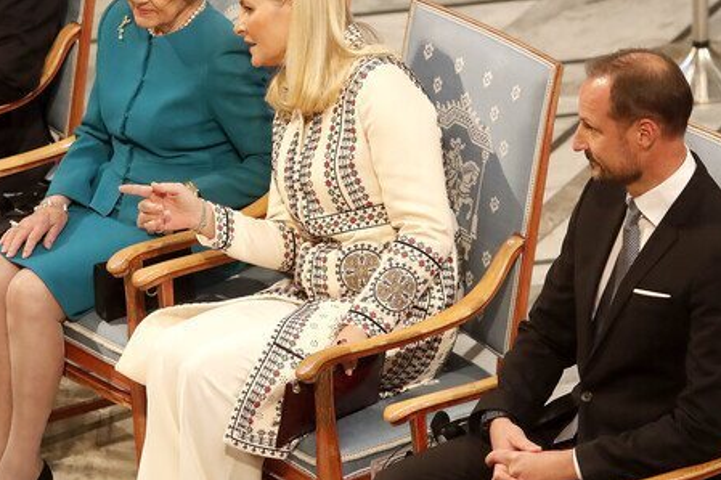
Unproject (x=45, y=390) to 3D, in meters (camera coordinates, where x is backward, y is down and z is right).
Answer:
(-8.91, 0.30, -0.64)

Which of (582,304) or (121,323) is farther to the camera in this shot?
(121,323)

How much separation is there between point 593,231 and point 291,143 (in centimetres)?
112

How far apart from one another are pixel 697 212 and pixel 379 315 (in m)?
1.12

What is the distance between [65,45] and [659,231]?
3.26 m

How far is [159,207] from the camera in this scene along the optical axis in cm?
852

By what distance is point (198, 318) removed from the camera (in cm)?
829

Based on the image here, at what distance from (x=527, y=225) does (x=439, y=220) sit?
0.16 m

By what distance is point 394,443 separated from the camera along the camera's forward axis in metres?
7.95

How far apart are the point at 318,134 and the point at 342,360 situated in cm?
61

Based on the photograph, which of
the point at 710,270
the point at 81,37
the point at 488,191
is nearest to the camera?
the point at 710,270

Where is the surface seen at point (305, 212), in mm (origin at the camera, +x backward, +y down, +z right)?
(-8382, -52, -104)

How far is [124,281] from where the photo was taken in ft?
28.8

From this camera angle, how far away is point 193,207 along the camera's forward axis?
854 cm

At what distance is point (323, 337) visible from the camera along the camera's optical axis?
801cm

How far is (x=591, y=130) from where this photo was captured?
708cm

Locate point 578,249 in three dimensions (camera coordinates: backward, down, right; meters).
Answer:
(-7.39, 0.02, 0.37)

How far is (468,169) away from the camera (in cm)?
826

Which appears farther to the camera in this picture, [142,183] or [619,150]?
[142,183]

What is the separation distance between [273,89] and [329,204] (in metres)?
0.25

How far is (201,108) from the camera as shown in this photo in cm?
906

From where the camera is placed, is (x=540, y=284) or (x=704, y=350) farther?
(x=540, y=284)

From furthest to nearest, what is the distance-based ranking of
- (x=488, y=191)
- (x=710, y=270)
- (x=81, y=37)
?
1. (x=81, y=37)
2. (x=488, y=191)
3. (x=710, y=270)
